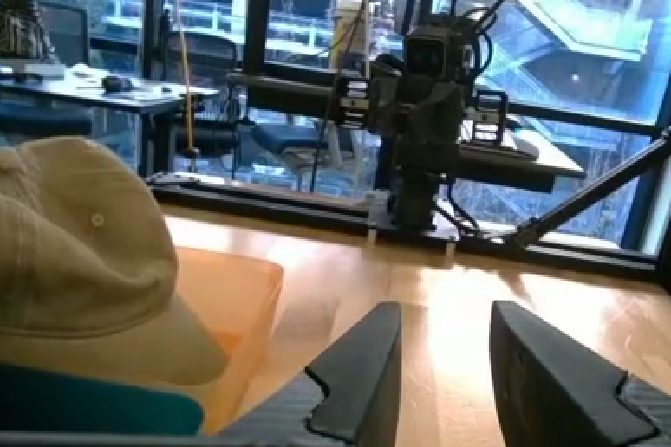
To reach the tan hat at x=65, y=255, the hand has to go left.
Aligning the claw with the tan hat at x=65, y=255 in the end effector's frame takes 180 millimetres to the left and 61 millimetres down.
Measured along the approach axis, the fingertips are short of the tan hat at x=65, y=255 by 178 millimetres.
